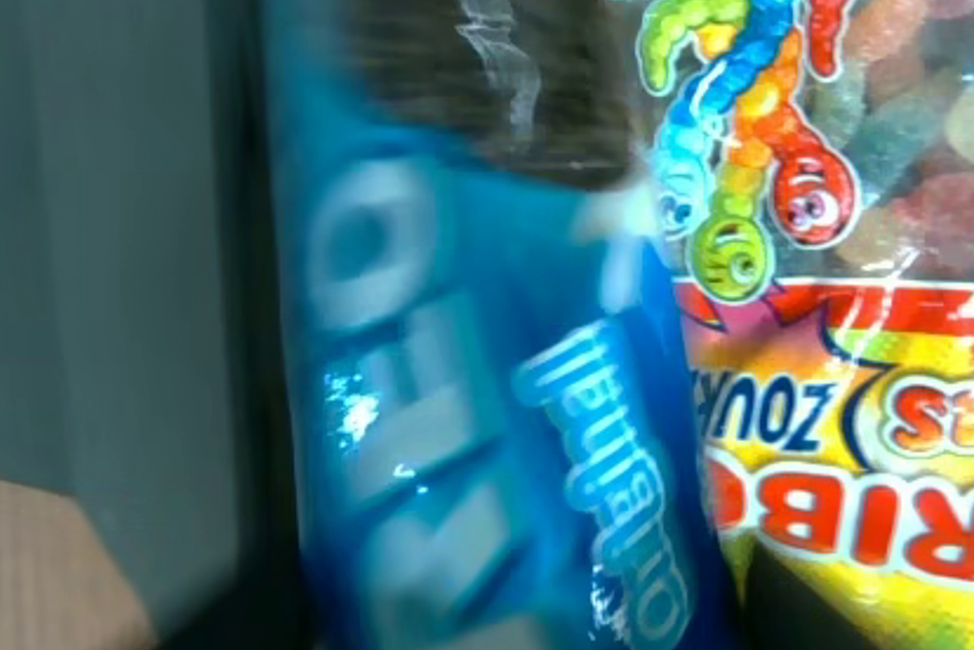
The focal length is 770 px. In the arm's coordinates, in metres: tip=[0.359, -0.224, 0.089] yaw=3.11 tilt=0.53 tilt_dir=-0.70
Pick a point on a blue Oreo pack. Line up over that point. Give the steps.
Blue Oreo pack: at (518, 575)
Spot straight below the gripper: (507, 567)
Error right in the image ~ 0.011 m
Error up in the image ~ 0.011 m
Image right, in the arm's axes = (cos(yaw), sin(yaw)) = (cos(3.11), sin(3.11)) = (-1.000, 0.032)
Image up, in the arm's axes = (-sin(yaw), cos(yaw)) = (-0.032, -1.000)
Move = error right * image right + error up * image up = 0.011 * (-1.000, 0.032) + 0.011 * (-0.032, -1.000) = (-0.011, -0.011) m
Target = tip + move = (0.359, -0.224) + (-0.011, -0.011) = (0.348, -0.235) m
Distance to move = sqrt((-0.011)**2 + (-0.011)**2) = 0.016 m
Lined up already (within 0.02 m)? 0.016 < 0.02, so yes
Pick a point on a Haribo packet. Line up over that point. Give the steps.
Haribo packet: at (946, 50)
Spot straight below the gripper: (507, 567)
Error right in the image ~ 0.050 m
Error up in the image ~ 0.072 m
Image right, in the arm's axes = (cos(yaw), sin(yaw)) = (cos(3.11), sin(3.11)) = (-1.000, 0.032)
Image up, in the arm's axes = (-sin(yaw), cos(yaw)) = (-0.032, -1.000)
Move = error right * image right + error up * image up = 0.050 * (-1.000, 0.032) + 0.072 * (-0.032, -1.000) = (-0.052, -0.070) m
Target = tip + move = (0.359, -0.224) + (-0.052, -0.070) = (0.307, -0.294) m
Distance to move = sqrt((-0.052)**2 + (-0.070)**2) = 0.087 m
Lined up already (within 0.02 m)? 0.087 >= 0.02, so no
